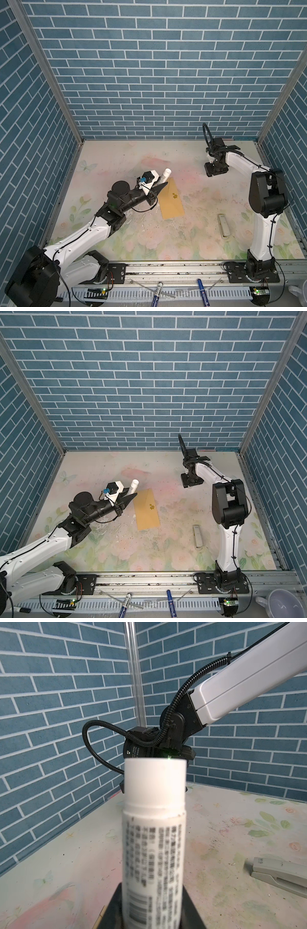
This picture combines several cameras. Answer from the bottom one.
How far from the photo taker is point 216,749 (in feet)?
2.309

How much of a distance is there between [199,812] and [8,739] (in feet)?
1.873

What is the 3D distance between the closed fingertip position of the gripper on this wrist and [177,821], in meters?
0.056

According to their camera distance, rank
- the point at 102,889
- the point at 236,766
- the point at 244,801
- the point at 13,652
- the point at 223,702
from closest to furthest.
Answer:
the point at 223,702, the point at 102,889, the point at 13,652, the point at 244,801, the point at 236,766

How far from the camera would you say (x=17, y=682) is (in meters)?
0.441

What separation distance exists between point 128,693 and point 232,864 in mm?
705

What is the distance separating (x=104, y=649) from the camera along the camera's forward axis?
64.1cm

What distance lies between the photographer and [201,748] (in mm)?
738

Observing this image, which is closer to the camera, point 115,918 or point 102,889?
point 115,918

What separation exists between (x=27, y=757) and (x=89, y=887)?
0.364 m

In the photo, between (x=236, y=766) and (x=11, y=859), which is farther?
(x=236, y=766)

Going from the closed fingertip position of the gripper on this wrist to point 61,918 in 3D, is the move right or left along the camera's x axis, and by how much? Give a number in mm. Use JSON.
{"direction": "left", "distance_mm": 178}

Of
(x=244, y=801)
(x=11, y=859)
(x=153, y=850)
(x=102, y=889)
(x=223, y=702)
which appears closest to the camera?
(x=153, y=850)

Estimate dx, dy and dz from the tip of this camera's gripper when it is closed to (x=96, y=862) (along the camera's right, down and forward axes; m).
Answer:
(-0.145, 0.152, 0.338)

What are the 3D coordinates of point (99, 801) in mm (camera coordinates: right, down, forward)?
(-225, 104, 705)

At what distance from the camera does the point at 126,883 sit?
0.202 feet

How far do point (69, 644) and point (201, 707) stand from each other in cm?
49.1

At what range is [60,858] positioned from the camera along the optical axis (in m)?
0.450

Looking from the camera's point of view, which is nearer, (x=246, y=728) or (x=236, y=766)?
(x=246, y=728)

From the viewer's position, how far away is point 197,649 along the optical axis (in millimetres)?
621

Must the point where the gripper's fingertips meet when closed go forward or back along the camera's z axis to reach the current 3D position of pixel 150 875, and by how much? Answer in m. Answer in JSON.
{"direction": "back", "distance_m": 0.033}

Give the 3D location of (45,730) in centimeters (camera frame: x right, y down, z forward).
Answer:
(-31.5, -12.1, 50.2)

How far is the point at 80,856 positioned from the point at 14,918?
166mm

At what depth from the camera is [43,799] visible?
51.7cm

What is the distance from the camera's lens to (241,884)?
1.118 ft

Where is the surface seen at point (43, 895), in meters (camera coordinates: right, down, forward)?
(-0.247, 0.252, 0.360)

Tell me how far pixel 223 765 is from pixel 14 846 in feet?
2.495
